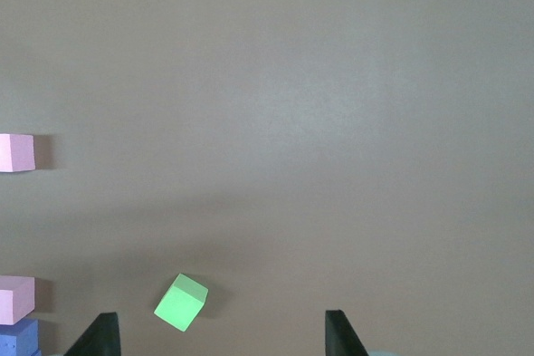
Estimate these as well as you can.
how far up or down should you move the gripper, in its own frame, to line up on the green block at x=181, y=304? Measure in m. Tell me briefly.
Move the gripper 0.172 metres down.
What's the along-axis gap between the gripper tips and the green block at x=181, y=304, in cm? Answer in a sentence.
The green block at x=181, y=304 lies ahead of the gripper tips, along the gripper axis, by 38.0 centimetres.
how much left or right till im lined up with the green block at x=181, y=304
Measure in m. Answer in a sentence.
The left/right gap between the gripper fingers and the green block at x=181, y=304 measures 0.090 metres left.
